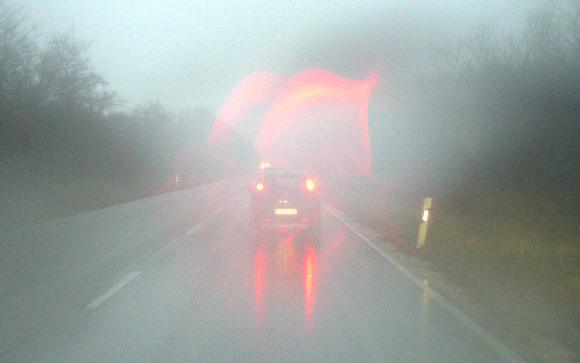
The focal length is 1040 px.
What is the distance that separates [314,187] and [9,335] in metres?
14.3

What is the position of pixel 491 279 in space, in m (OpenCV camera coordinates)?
(2.61, 1.30, 13.25)

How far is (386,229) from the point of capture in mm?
18827

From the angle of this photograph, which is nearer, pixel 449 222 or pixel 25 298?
pixel 25 298

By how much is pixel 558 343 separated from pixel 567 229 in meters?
15.4

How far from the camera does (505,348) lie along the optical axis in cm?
874

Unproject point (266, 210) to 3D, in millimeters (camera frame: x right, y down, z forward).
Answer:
(-488, 727, 23032)

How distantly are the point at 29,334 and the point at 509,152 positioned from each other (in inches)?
984

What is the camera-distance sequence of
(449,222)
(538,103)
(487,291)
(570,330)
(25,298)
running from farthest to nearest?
(538,103)
(449,222)
(487,291)
(25,298)
(570,330)

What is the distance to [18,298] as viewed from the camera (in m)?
11.5

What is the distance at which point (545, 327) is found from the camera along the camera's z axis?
9.69m

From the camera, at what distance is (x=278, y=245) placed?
23.0m

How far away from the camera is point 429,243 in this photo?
61.3 feet

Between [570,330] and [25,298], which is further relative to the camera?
[25,298]

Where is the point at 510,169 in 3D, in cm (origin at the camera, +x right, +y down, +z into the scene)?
(641, -22, 2981)

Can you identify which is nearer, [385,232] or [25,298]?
[25,298]

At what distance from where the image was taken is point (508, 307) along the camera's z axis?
1122cm

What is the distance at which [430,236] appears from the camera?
18.8 m

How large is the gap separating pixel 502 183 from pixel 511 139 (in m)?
1.56

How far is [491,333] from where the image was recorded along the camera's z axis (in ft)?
31.5

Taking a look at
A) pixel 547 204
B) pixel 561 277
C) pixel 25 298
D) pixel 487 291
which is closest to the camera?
pixel 25 298

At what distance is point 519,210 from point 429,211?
999 centimetres

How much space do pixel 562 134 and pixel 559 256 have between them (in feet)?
30.1
